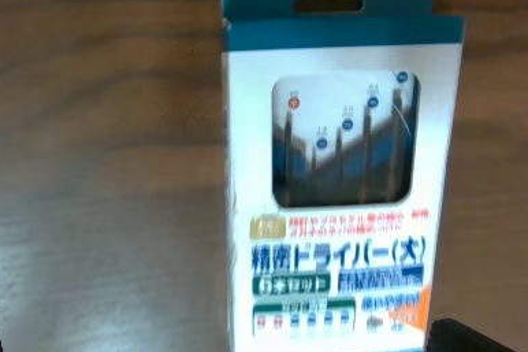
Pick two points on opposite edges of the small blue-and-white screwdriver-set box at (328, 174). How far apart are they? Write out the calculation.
Real span ≈ 7.5 cm
Endpoints: (227, 176), (443, 173)
Span in pixels = √((443 - 227)² + (176 - 173)²) = 216 px
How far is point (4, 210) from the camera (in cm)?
16.8
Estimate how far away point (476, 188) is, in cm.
17.9
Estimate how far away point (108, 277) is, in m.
0.178
